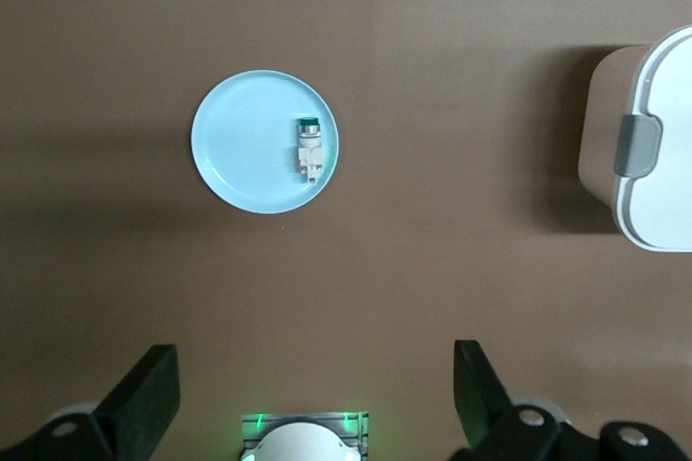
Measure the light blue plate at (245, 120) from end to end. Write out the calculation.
True size: about 18.6 cm
Opposite edges: (191, 141), (338, 141)
Apparent size = 338 - 191 = 147 px
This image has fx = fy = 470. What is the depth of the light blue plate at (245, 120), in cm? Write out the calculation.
Depth = focal length * true size / apparent size = 470 * 18.6 / 147 = 59.5 cm
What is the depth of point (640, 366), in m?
0.723
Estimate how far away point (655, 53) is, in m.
0.454
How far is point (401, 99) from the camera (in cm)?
59.9
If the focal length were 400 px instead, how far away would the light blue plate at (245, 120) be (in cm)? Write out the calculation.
Depth = focal length * true size / apparent size = 400 * 18.6 / 147 = 50.6 cm
